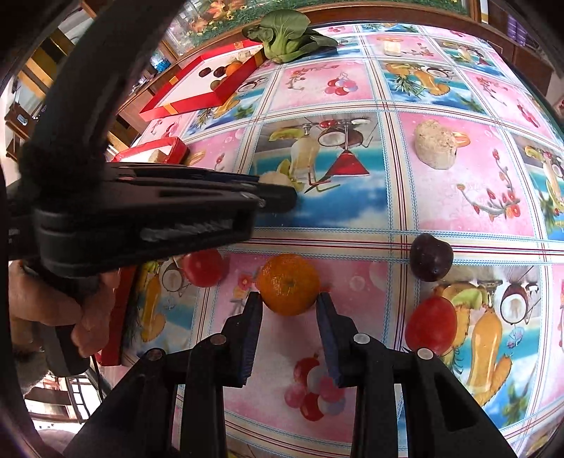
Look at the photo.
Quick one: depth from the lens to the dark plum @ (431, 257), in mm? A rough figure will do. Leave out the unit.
103
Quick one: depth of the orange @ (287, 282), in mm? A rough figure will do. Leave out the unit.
117
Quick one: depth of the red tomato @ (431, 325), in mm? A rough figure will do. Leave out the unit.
89
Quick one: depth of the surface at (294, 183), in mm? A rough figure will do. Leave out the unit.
176
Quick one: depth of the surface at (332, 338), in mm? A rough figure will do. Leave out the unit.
82
